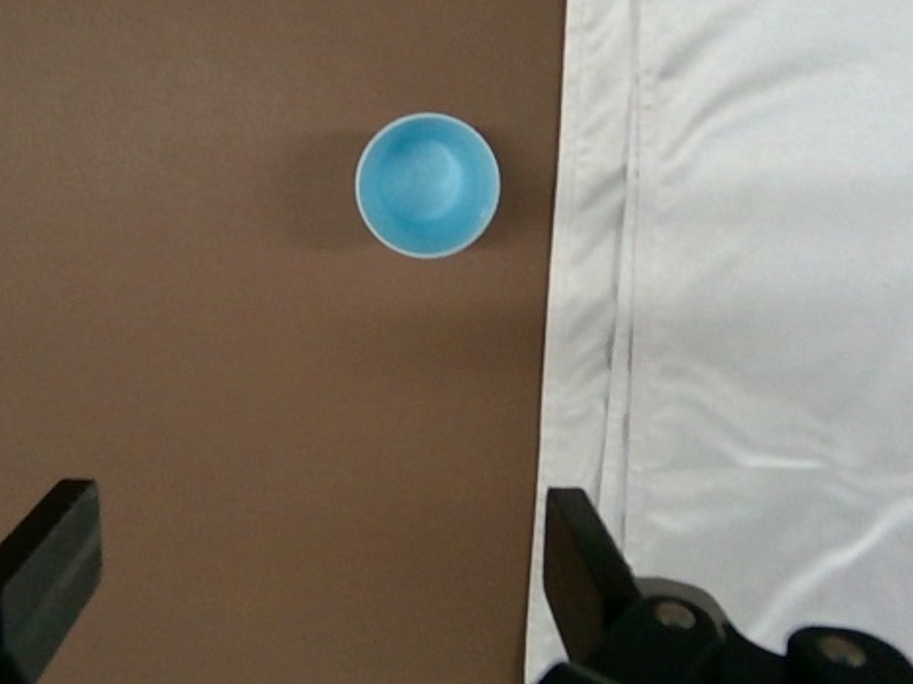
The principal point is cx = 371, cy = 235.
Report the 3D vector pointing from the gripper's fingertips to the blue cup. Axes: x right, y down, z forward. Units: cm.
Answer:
(4.7, -9.9, 31.7)
